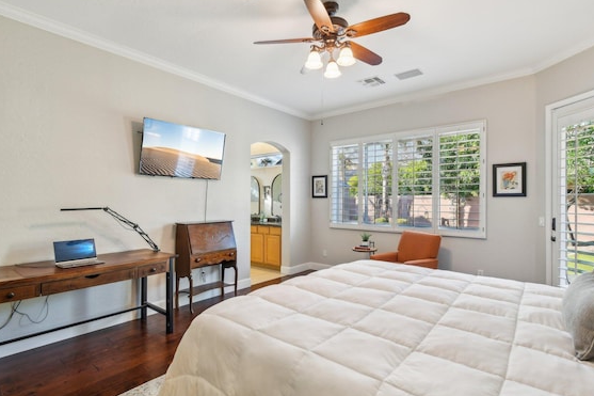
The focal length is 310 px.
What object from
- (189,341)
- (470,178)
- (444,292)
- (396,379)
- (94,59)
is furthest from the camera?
(470,178)

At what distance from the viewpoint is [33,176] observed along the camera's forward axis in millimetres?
2749

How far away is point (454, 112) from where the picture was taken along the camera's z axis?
428cm

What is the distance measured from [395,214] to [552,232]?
194 centimetres

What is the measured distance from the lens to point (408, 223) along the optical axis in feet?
15.4

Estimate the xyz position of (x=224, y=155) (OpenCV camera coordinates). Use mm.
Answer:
(-1012, -599, 4340)

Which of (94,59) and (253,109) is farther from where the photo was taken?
(253,109)

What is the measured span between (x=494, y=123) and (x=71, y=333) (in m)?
5.33

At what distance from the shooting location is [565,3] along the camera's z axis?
2.46 meters

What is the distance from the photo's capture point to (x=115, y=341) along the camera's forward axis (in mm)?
2921

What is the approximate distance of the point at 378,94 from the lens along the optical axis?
15.3 feet

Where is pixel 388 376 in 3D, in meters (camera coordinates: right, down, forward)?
(0.32, 0.61, 1.05)

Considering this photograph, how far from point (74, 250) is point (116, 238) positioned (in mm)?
544

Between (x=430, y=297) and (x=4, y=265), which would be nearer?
(x=430, y=297)

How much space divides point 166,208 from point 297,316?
270 centimetres

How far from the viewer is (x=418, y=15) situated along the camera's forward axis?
2.63 metres

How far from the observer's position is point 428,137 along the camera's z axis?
451 centimetres

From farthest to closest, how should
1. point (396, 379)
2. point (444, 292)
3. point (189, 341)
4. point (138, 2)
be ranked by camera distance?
1. point (138, 2)
2. point (444, 292)
3. point (189, 341)
4. point (396, 379)

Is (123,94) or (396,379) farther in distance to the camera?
(123,94)

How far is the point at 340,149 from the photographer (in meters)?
5.53

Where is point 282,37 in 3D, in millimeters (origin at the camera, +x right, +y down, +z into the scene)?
(-142, -1567, 3022)

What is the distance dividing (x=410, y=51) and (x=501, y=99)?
1575 millimetres

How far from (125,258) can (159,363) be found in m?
1.01
